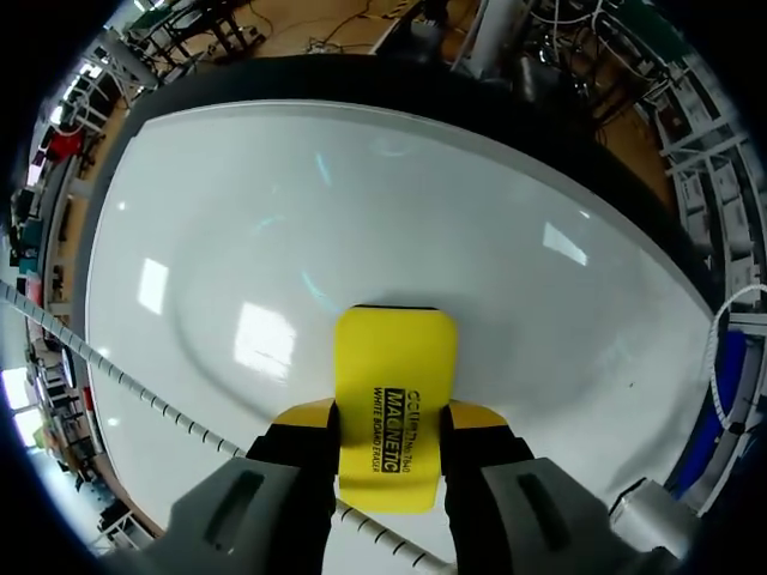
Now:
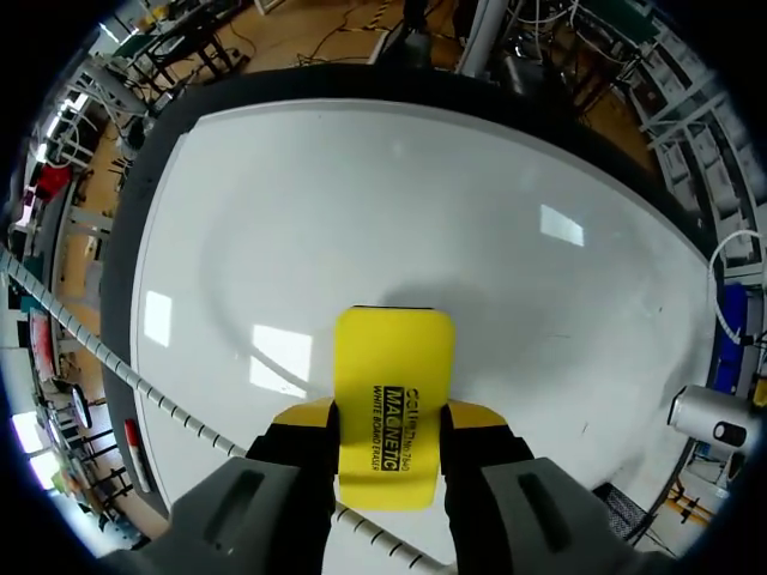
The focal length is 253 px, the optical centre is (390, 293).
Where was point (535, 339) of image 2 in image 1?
hidden
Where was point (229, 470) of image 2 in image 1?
on the gripper
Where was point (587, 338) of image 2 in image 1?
hidden
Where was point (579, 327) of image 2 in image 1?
hidden
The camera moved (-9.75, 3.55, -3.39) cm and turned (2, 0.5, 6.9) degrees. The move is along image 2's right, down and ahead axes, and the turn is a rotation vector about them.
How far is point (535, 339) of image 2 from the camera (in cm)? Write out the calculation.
Match in image 1: hidden, so can't triangulate
Depth: about 15.4 cm
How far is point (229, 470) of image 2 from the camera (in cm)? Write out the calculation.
Match in image 1: it moves with the camera, so can't triangulate
Depth: about 4.5 cm
